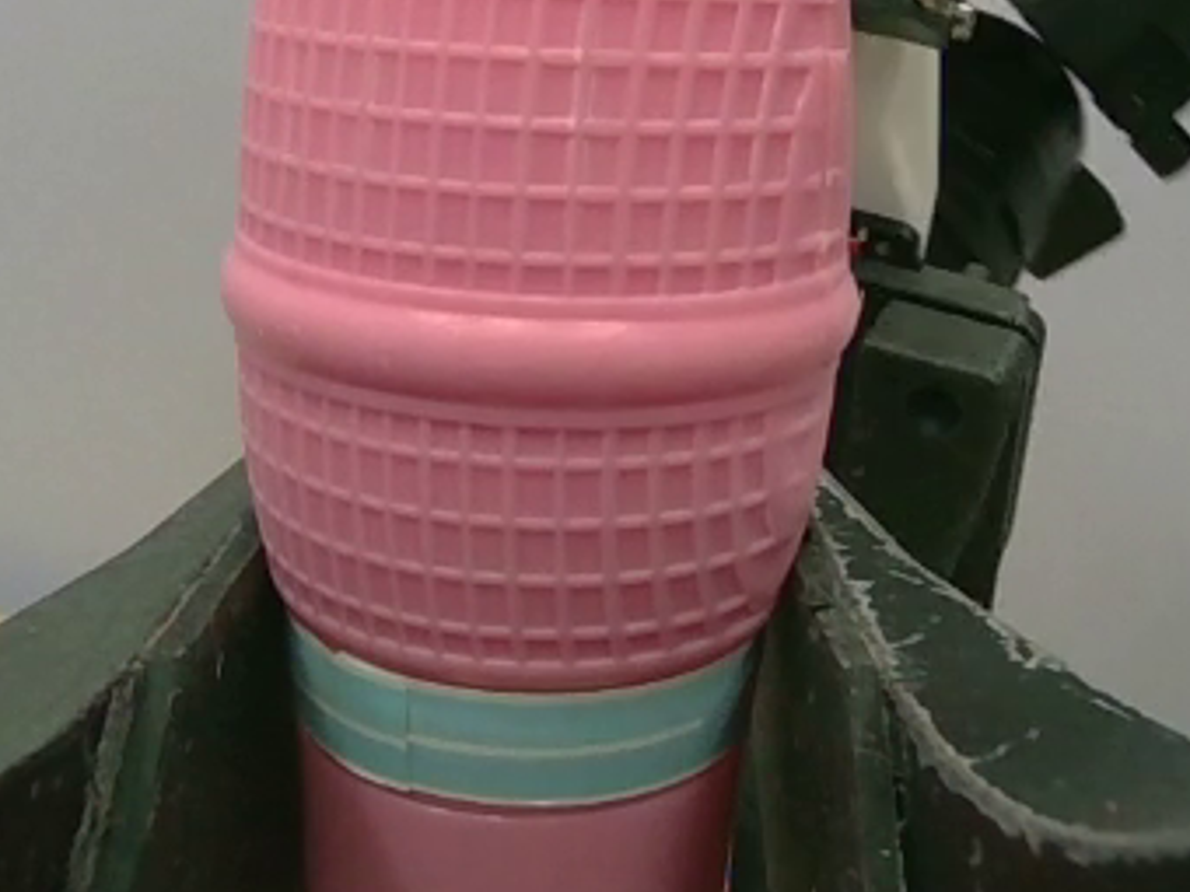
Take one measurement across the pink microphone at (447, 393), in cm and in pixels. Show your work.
Actual size ≈ 4.1 cm
Endpoints: (243, 393), (827, 393)
Size in the image = 827 - 243 = 584 px
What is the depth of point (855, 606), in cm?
10.0
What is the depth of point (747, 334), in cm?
9.9
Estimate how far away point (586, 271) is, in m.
0.10
